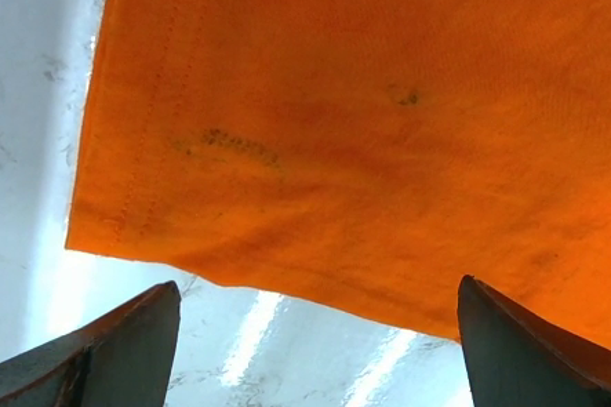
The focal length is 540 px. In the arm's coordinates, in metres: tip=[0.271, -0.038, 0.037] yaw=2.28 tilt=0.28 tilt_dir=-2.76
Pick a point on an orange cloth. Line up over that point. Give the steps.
Orange cloth: at (362, 101)
Spot straight below the gripper: (308, 232)
Offset right in the picture: about 0.014 m
Offset up in the picture: about 0.044 m
Picture right, in the arm's axes = (cos(yaw), sin(yaw)) = (cos(2.28), sin(2.28)) = (-0.651, 0.759)
Picture up, in the arm's axes = (-sin(yaw), cos(yaw)) = (-0.759, -0.651)
Move = offset right * picture right + offset up * picture up = 0.014 * (-0.651, 0.759) + 0.044 * (-0.759, -0.651) = (-0.043, -0.018) m
Goal = tip + move = (0.271, -0.038) + (-0.043, -0.018) = (0.228, -0.056) m
Length of the move = sqrt((-0.043)^2 + (-0.018)^2) = 0.047 m
Lined up to begin with (within 0.02 m)? 0.047 >= 0.02, so no
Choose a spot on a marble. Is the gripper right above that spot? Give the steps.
Marble: at (304, 404)
Spot straight below the gripper: (308, 232)
Offset right in the picture: about -0.004 m
Offset up in the picture: about -0.095 m
Picture right, in the arm's axes = (cos(yaw), sin(yaw)) = (cos(2.28), sin(2.28)) = (-0.651, 0.759)
Picture up, in the arm's axes = (-sin(yaw), cos(yaw)) = (-0.759, -0.651)
Move = offset right * picture right + offset up * picture up = -0.004 * (-0.651, 0.759) + (-0.095) * (-0.759, -0.651) = (0.075, 0.059) m
Goal = tip + move = (0.271, -0.038) + (0.075, 0.059) = (0.346, 0.021) m
Length of the move = sqrt(0.075^2 + 0.059^2) = 0.095 m
Lined up (within 0.02 m)? 0.095 >= 0.02, so no
